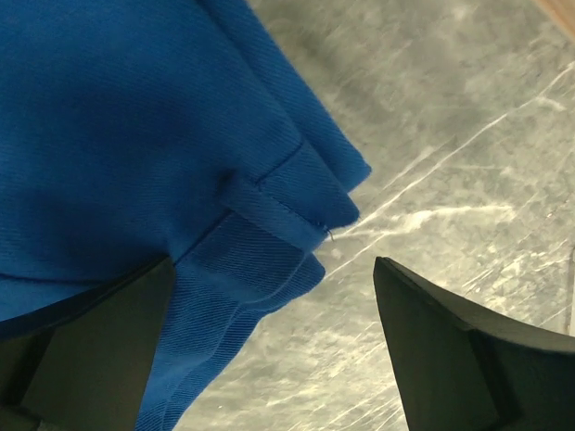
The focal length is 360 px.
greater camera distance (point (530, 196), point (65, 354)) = point (530, 196)
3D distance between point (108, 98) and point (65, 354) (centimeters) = 7.4
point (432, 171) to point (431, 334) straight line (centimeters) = 13.4
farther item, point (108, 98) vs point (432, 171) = point (432, 171)
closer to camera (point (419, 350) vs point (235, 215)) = point (419, 350)
